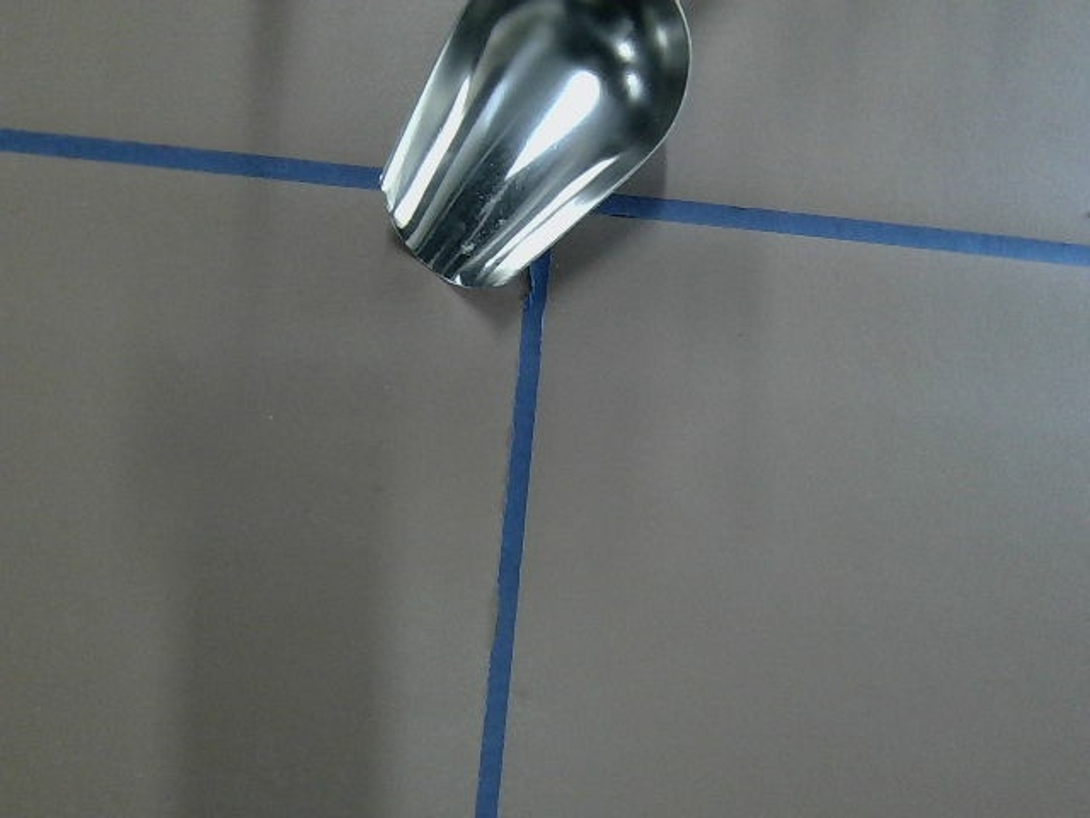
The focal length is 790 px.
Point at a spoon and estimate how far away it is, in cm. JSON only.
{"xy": [550, 97], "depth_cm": 33.8}
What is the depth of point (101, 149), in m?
0.347
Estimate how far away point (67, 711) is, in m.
0.348
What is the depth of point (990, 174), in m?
0.370
